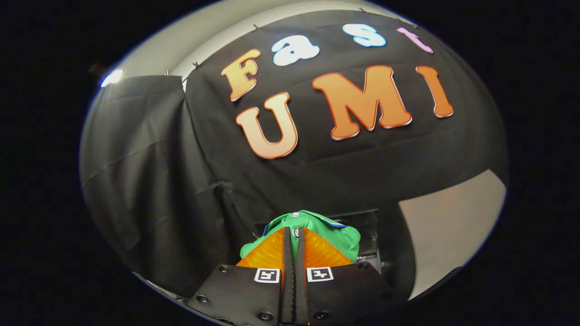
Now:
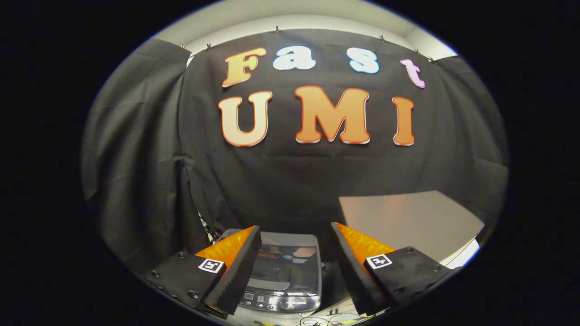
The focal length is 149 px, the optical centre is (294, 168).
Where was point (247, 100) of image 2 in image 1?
[263, 108]
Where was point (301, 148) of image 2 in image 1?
[340, 145]
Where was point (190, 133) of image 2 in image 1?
[218, 156]
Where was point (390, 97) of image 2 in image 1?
[413, 67]
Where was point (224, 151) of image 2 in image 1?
[260, 167]
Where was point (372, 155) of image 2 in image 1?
[418, 134]
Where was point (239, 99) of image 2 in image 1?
[255, 110]
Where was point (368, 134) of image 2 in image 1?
[408, 113]
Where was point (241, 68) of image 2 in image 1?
[242, 76]
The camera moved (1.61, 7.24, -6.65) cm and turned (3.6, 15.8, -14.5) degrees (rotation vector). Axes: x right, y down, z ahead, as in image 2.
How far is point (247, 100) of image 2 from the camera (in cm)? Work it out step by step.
In image 1: (263, 108)
Lens distortion: too large to triangulate
Depth by eye ≈ 68.0 cm
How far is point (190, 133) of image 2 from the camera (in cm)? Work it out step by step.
In image 1: (218, 156)
Lens distortion: too large to triangulate
Depth by eye ≈ 74.1 cm
